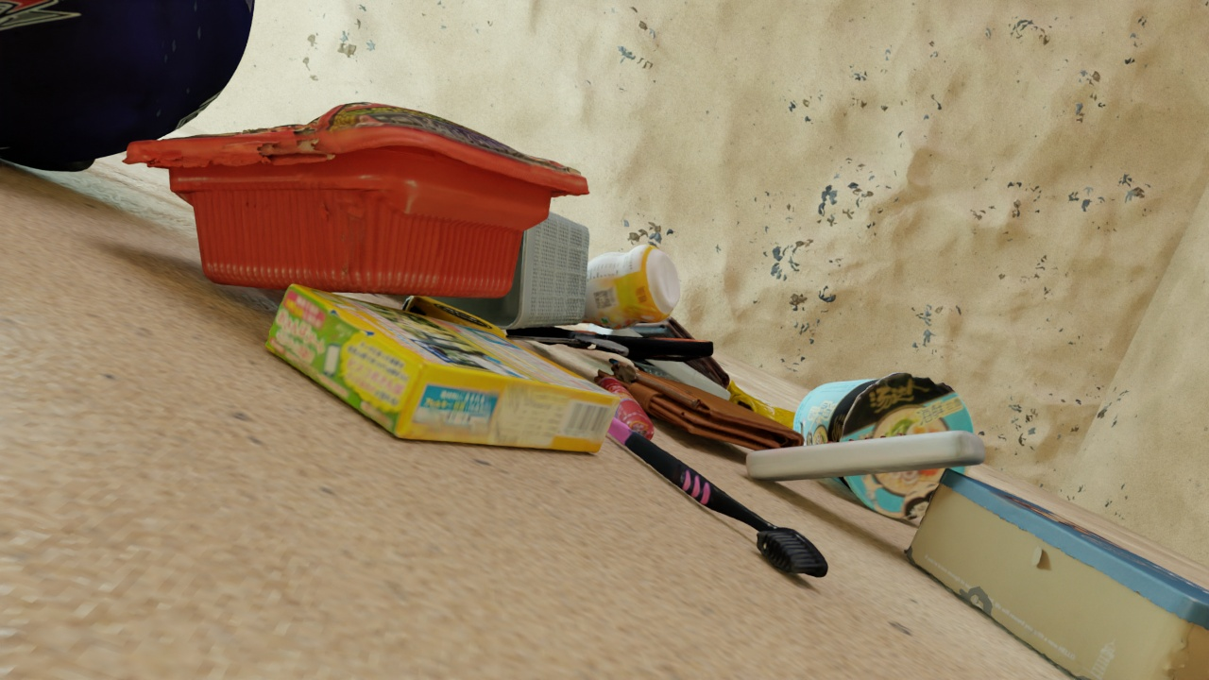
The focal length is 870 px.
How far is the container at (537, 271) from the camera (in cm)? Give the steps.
Opposite edges: (466, 312), (582, 224)
Actual size ≈ 10.7 cm
Size in the image = √((582 - 466)² + (312 - 224)²) = 146 px
Depth = focal length · actual size / size in the image = 870 · 10.7 / 146 = 63.8 cm
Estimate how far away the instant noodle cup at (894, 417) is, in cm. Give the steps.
Opposite edges: (804, 396), (941, 477)
Actual size ≈ 12.8 cm
Size in the image = √((941 - 804)² + (477 - 396)²) = 159 px
Depth = focal length · actual size / size in the image = 870 · 12.8 / 159 = 70.0 cm
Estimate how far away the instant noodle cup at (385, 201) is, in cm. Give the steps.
Opposite edges: (123, 160), (588, 183)
Actual size ≈ 23.3 cm
Size in the image = √((588 - 123)² + (183 - 160)²) = 466 px
Depth = focal length · actual size / size in the image = 870 · 23.3 / 466 = 43.5 cm
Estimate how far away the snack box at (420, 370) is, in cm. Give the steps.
Opposite edges: (266, 339), (608, 426)
Actual size ≈ 15.5 cm
Size in the image = √((608 - 266)² + (426 - 339)²) = 353 px
Depth = focal length · actual size / size in the image = 870 · 15.5 / 353 = 38.2 cm
